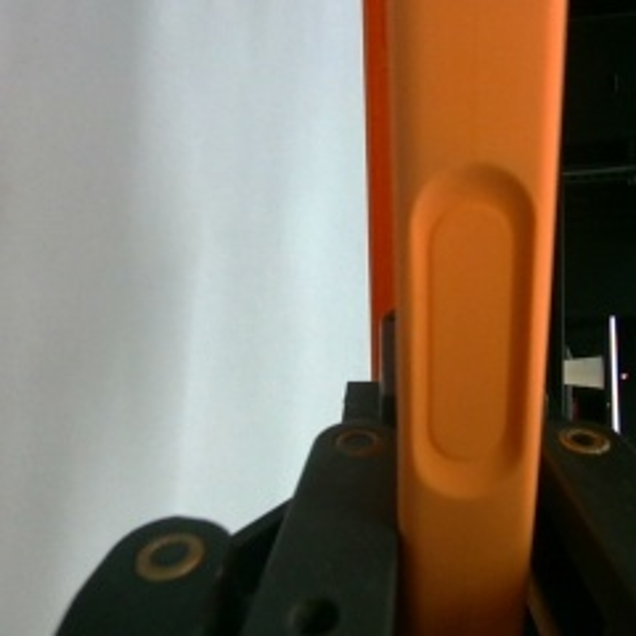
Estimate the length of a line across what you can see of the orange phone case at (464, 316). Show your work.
Actual size ≈ 1.3 cm
Endpoints: (398, 316), (547, 316)
Size in the image = 547 − 398 = 149 px
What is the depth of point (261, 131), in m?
0.233
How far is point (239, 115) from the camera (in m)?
0.217
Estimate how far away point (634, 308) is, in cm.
158.7
